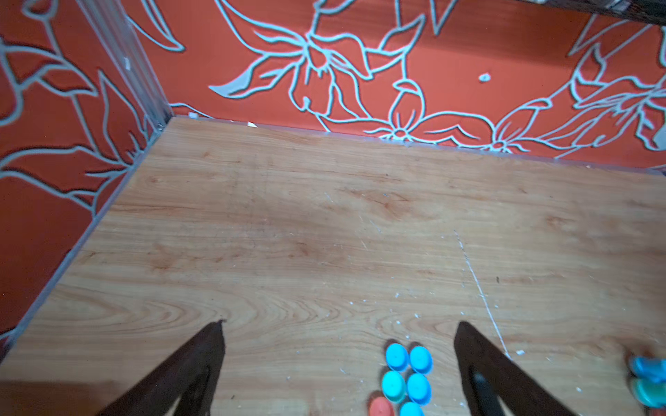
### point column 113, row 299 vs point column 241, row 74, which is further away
Point column 241, row 74

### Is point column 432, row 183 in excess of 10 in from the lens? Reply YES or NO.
YES

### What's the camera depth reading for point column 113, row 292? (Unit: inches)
11 in

